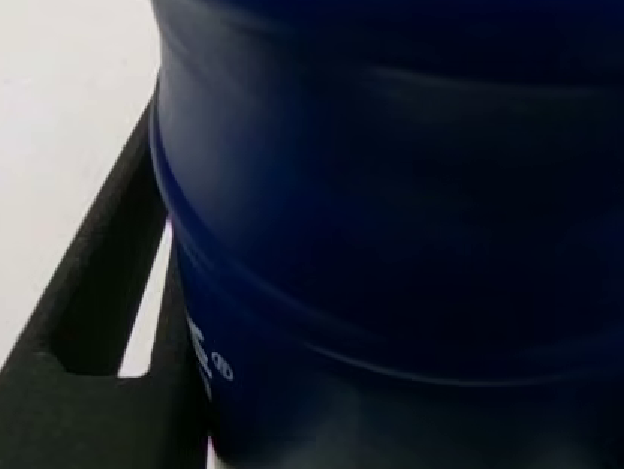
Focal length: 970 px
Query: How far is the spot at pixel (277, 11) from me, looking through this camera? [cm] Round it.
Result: I'd estimate 6 centimetres.
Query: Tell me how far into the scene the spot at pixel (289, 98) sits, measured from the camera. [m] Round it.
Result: I'd say 0.06 metres.
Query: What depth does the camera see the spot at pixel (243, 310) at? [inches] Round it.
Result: Estimated at 3 inches.
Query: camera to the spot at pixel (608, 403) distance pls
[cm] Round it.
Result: 8 centimetres from the camera.
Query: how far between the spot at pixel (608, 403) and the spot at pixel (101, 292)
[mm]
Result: Roughly 49 millimetres in a straight line.
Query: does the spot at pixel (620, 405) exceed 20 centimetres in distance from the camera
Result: No.
